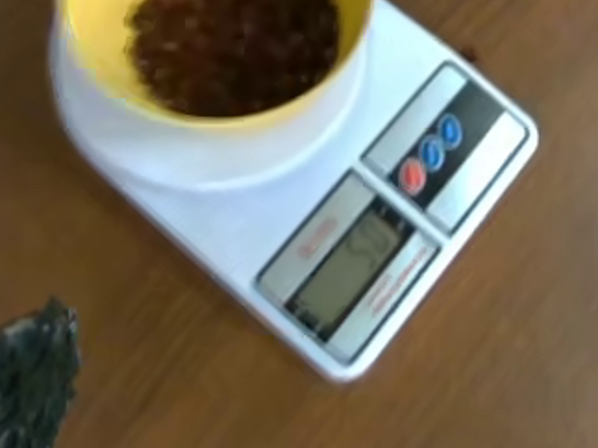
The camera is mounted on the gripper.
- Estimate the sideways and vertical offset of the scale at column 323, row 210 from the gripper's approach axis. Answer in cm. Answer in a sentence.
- The sideways and vertical offset from the gripper's axis to the scale at column 323, row 210 is 1.8 cm left and 7.7 cm down.
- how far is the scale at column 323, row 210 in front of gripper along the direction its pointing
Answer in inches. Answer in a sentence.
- Projected onto the approach axis, the distance from the fingertips to the scale at column 323, row 210 comes to 6.2 in.
